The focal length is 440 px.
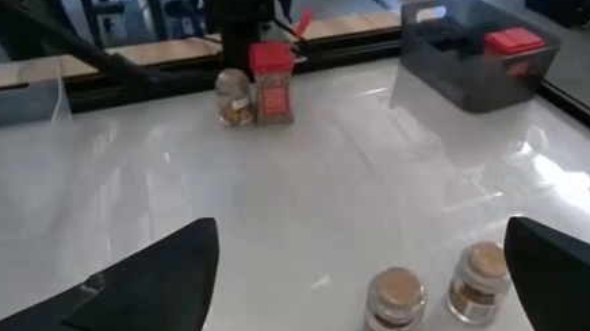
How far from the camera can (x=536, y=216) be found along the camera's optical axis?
1.365ft

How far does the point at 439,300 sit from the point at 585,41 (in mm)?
3268

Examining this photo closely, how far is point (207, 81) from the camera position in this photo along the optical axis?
623 millimetres

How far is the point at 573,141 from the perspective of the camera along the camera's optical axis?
51.1cm

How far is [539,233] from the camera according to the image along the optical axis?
0.092 metres

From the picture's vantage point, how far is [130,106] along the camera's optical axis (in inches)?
23.60

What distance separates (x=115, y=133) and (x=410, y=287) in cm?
40.9

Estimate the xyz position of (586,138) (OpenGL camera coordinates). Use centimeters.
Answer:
(36.0, 3.4, -51.3)

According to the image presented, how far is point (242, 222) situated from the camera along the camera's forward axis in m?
0.426

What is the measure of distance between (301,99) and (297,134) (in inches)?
3.25

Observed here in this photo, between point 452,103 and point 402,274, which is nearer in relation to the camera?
point 402,274

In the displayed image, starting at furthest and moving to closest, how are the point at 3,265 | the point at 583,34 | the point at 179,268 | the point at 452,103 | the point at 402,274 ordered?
the point at 583,34
the point at 452,103
the point at 3,265
the point at 402,274
the point at 179,268

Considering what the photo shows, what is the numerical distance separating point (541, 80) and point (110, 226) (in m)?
0.549

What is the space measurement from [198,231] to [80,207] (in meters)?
0.400

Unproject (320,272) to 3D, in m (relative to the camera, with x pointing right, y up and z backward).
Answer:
(0.022, -0.091, -0.376)

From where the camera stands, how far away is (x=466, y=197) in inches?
17.34

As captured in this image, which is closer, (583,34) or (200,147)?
(200,147)

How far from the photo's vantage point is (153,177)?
482 mm

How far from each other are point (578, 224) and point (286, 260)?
28.5 cm

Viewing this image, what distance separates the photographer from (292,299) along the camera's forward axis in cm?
35.7

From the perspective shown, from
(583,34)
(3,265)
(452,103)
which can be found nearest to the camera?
(3,265)

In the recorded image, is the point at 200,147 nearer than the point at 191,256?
No

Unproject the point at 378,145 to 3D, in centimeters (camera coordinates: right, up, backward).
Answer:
(9.9, 2.4, -51.6)
